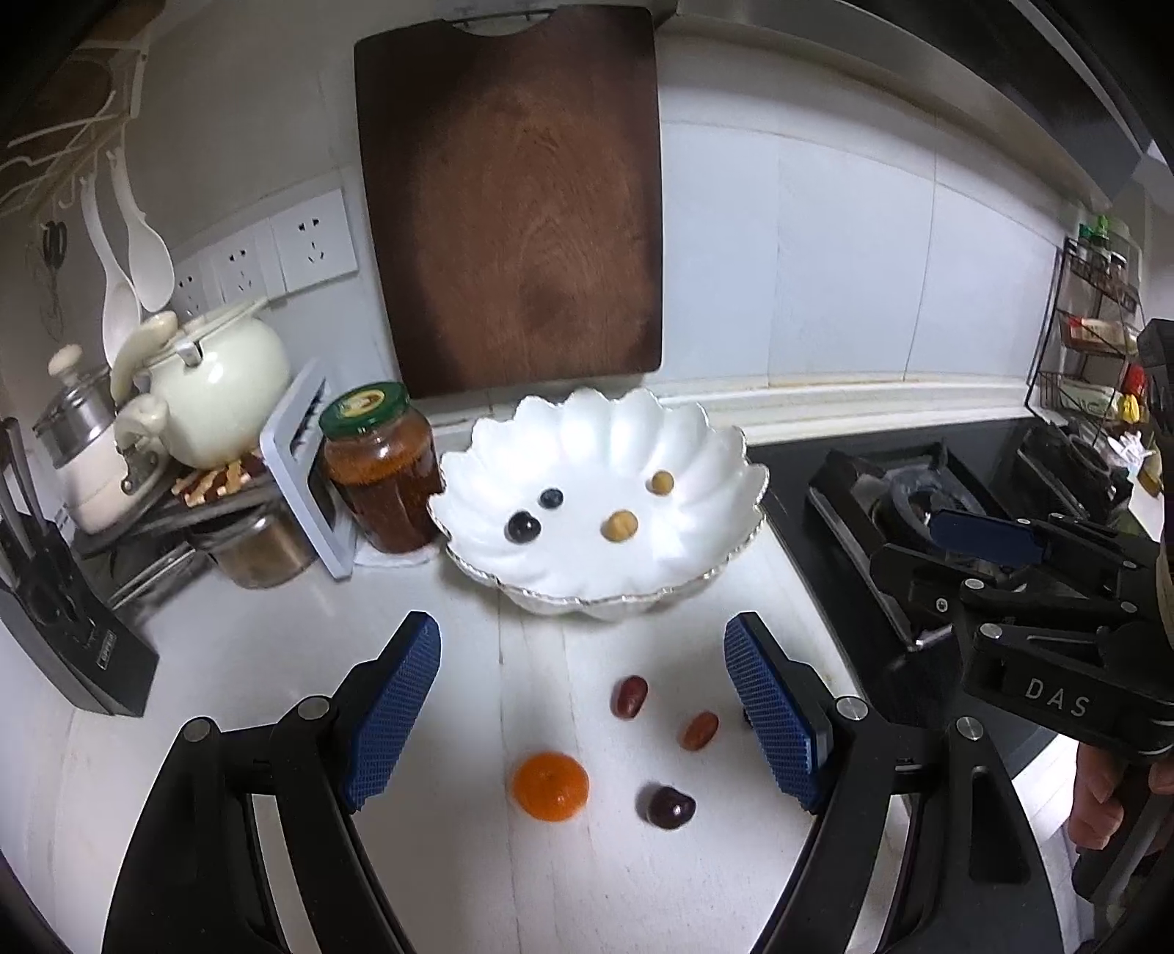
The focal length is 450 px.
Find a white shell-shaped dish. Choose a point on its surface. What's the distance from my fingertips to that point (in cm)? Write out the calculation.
Where the fingertips would meet: at (580, 615), depth ≈ 13.1 cm
White shell-shaped dish: at (596, 448), depth ≈ 48.8 cm
Ahead = object depth - fingertip depth = 48.8 - 13.1 = 35.7 cm
Right of the fingertips ≈ 1.7 cm
Down from the fingertips ≈ -8.8 cm
Total distance = √(ahead² + right² + down²) = √(35.7² + 1.7² + (-8.8)²) = 36.8 cm
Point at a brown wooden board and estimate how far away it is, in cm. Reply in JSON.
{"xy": [511, 157], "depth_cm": 30.6}
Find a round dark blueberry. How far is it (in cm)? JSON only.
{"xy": [523, 528], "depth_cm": 39.0}
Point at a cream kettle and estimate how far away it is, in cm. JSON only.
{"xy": [218, 372], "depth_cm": 27.5}
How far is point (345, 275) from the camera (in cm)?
37.1
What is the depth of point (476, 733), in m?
0.276
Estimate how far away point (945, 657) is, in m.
0.264
